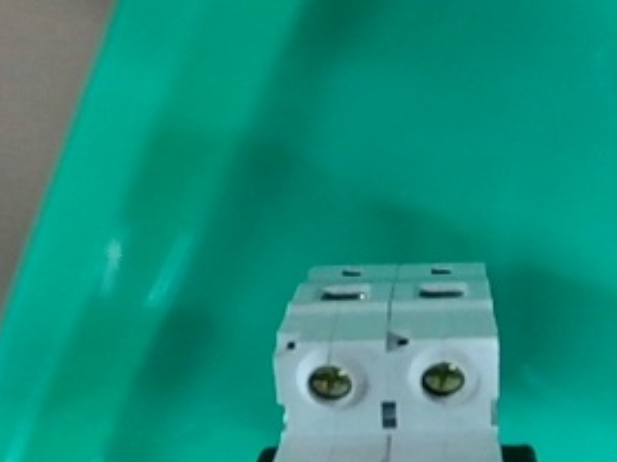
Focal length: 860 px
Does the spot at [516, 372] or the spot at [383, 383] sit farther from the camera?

spot at [516, 372]

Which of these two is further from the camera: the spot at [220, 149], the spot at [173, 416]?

spot at [173, 416]

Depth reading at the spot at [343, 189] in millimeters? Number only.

184

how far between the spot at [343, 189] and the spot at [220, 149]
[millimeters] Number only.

27

